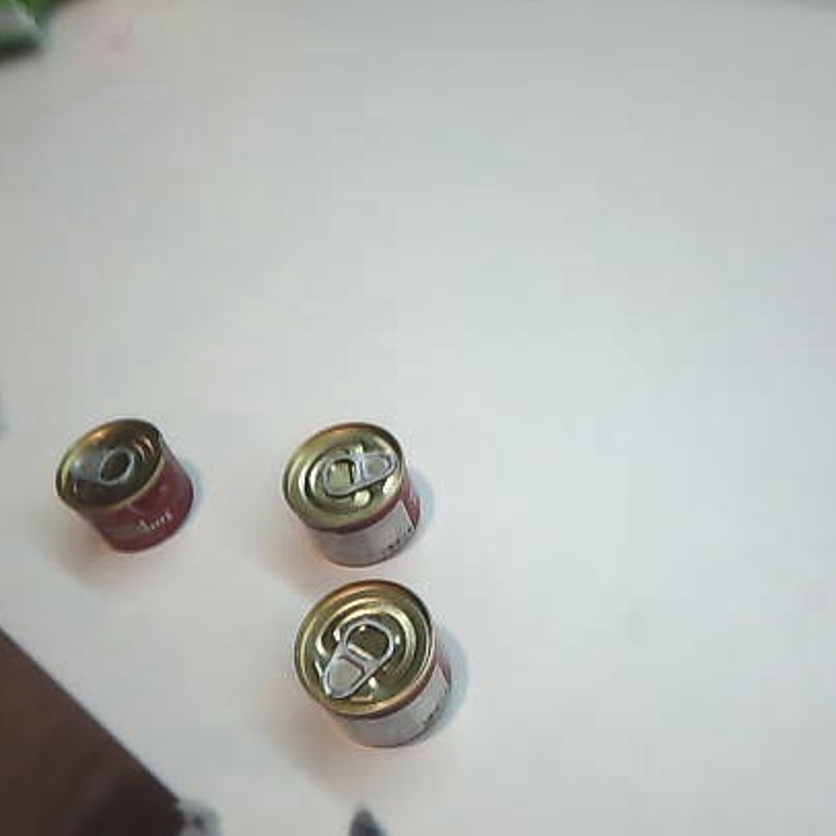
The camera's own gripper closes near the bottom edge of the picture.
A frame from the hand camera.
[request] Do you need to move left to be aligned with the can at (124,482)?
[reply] Yes.
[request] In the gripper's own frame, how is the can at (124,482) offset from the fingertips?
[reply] 11.3 cm left, then 15.2 cm down, then 29.8 cm forward.
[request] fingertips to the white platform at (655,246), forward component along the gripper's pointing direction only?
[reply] 41.3 cm.
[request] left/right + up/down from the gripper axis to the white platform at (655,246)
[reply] 14.5 cm right, then 7.8 cm down.
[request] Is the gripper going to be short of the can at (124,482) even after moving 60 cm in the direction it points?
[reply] No.
